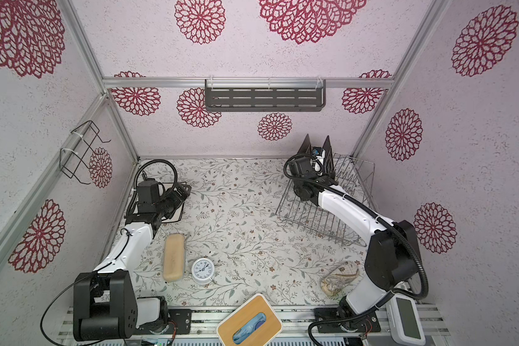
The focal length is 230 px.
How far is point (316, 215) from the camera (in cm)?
100.4
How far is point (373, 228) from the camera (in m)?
0.485
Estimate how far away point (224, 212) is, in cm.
103.1
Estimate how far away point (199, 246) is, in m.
0.925
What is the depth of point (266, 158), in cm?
124.0
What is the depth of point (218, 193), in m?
1.092
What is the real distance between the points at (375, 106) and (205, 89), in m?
0.770
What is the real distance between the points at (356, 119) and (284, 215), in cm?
58.6
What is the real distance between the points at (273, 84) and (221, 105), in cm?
24.7
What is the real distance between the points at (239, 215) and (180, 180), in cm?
35.3
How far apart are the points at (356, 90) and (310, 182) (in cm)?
61.4
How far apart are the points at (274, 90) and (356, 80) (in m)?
0.338
